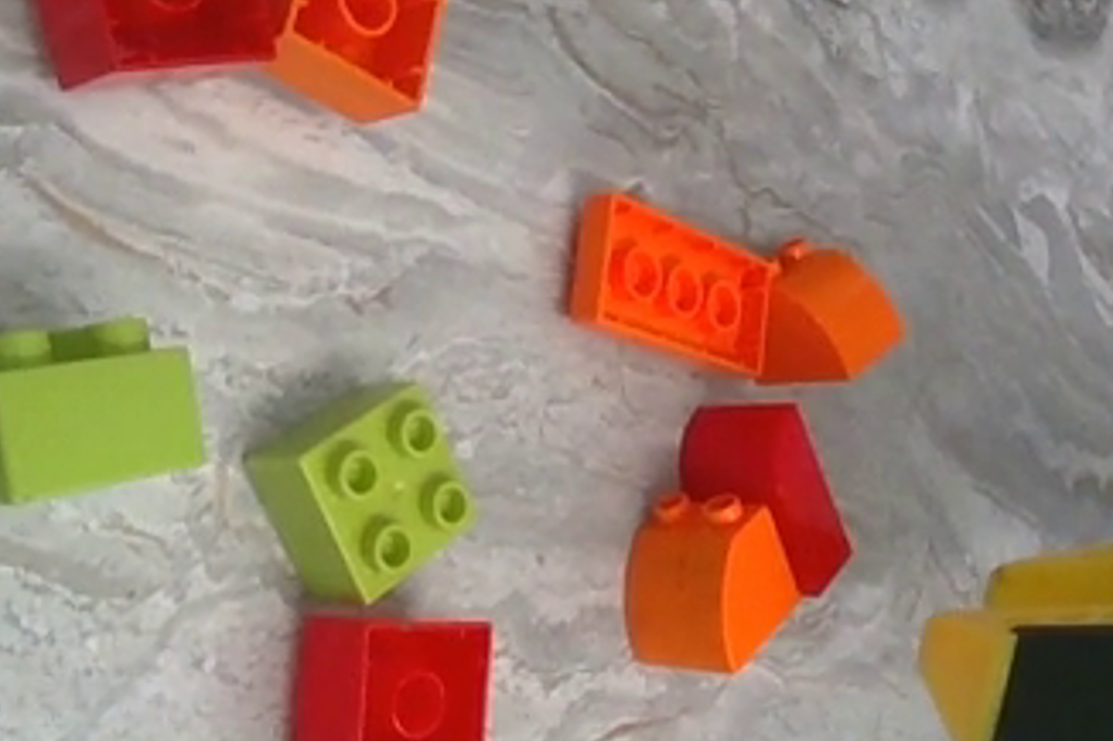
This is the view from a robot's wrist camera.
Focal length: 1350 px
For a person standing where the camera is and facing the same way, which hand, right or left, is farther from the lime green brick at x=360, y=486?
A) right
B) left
A
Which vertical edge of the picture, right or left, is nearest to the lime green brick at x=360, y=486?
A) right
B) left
B
